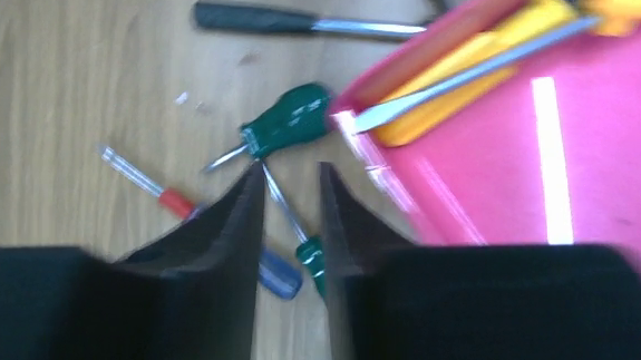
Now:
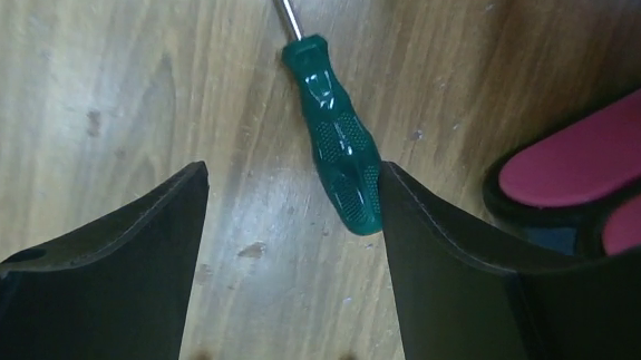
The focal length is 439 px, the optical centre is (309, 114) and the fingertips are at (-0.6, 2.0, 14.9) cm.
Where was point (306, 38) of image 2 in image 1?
[308, 240]
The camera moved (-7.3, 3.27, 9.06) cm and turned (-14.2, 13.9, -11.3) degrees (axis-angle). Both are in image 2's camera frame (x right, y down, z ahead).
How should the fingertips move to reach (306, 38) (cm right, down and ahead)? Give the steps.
In image 1: (308, 240)
Lens distortion: small
Corrected for the turn = (308, 240) rotated by (14.2, -13.9, 11.3) degrees = (187, 117)
Shift in x = 187 - 306 = -119 px
Pixels from centre = 187 - 309 = -122 px
Depth = (focal length × move right - pixels from centre × move ahead) / shift = (439 × (-7.3) - (-122) × 9.06) / (-119) = (-3204.7 - (-1105.32)) / (-119) = -2099.38 / (-119) = 17.6 cm
Right of the camera = (x - centre x) × depth / focal length = (306 - 309) × 17.6 / 439 = -0.1 cm
Down from the camera = (y - centre y) × depth / focal length = (38 - 114) × 17.6 / 439 = -3.0 cm
From the fingertips = (right, down, depth) - fingertips = (-0.1, -3.0, 17.6) - (-0.6, 2.0, 14.9) = (0.5, -5.0, 2.7) cm
Between the fingers? no
